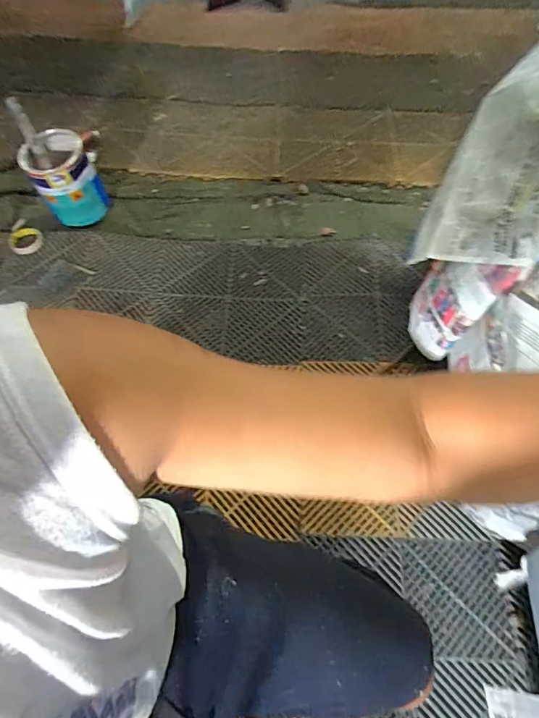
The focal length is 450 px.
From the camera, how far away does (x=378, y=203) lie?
56.76 inches

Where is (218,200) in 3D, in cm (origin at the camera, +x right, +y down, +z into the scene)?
(-16.1, -49.8, 141.2)

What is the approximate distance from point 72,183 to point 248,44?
107.0cm

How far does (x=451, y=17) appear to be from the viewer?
1.899 metres

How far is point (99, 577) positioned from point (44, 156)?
126.9 cm

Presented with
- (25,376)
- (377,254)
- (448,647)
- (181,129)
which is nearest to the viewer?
(25,376)

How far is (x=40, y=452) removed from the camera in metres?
0.198

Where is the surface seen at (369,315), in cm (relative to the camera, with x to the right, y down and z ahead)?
(26.5, -11.6, 118.3)

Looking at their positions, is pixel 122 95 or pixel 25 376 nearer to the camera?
pixel 25 376

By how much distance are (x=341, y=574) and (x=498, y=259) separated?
1.857 feet

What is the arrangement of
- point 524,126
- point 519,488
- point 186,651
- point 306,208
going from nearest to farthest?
point 519,488 < point 186,651 < point 524,126 < point 306,208

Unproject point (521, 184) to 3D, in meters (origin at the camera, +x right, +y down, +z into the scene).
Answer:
(0.417, -0.289, 0.742)

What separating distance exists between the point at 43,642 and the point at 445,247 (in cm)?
91.7

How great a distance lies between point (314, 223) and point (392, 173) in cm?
40.9

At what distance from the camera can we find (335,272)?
125.1 centimetres

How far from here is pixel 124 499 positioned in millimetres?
226

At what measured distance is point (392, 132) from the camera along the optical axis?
5.200 ft

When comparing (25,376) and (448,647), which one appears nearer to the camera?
(25,376)

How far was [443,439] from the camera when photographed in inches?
11.23

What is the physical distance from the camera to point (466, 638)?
835 mm

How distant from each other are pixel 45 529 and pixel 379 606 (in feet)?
1.710

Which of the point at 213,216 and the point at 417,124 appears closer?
the point at 213,216

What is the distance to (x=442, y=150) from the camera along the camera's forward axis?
154.0 cm
